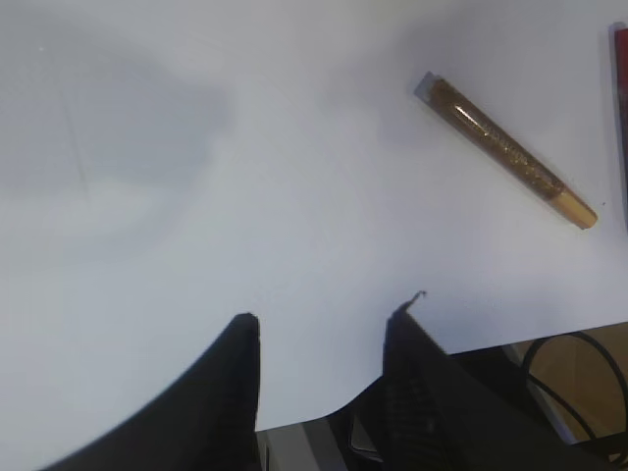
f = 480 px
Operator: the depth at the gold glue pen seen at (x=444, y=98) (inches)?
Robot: 10.0 in
